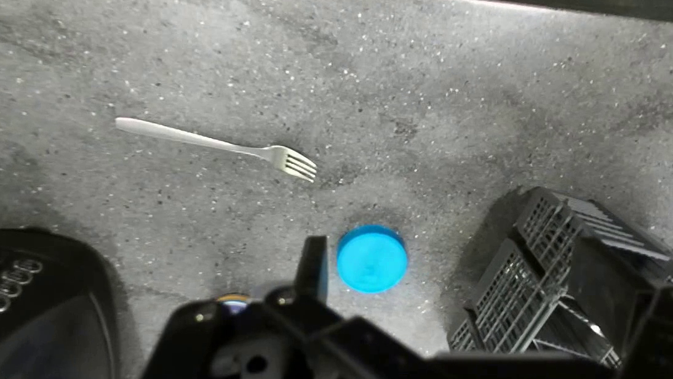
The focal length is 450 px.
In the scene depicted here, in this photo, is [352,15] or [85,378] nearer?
[352,15]

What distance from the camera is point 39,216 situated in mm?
457

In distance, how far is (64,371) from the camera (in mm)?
447

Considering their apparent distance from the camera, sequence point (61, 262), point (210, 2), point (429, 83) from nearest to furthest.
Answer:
point (210, 2), point (429, 83), point (61, 262)

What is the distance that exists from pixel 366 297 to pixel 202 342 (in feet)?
1.348

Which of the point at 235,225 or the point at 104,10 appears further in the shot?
the point at 235,225

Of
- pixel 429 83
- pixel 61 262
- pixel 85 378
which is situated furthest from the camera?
pixel 85 378

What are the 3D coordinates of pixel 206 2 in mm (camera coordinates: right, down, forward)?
(-106, -152, 381)

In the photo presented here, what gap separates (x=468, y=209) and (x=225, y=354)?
38.3cm

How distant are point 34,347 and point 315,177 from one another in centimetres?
28.3

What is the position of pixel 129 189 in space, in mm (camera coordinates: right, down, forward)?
(-198, 0, 446)

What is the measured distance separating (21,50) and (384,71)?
305 millimetres

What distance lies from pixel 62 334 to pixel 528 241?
1.446 feet

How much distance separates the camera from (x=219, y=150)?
43.0 cm

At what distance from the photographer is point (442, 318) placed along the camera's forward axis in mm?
505

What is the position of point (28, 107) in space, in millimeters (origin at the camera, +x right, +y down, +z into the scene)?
(-269, -72, 415)

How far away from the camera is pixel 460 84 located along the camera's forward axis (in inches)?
15.96

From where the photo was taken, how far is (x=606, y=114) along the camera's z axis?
417 mm

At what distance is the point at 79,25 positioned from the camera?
0.389 metres

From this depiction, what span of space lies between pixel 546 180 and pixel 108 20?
1.383 feet

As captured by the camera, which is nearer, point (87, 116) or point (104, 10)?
point (104, 10)

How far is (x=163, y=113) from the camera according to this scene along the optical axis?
0.416 m

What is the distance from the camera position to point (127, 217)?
1.501 feet
